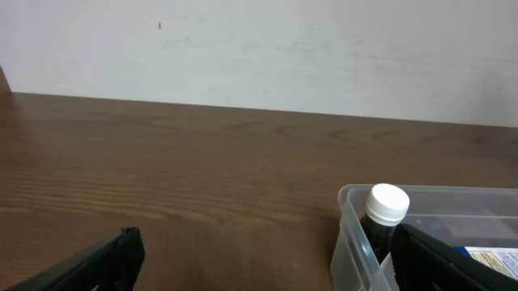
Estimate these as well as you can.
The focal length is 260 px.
(1) How far forward, along the gripper's axis, is the container at (466, 217) from the tips of the jaws (mm)?
Solution: 139
(2) lateral offset of the container at (466, 217) from the gripper fingers (mm)?
Solution: right by 213
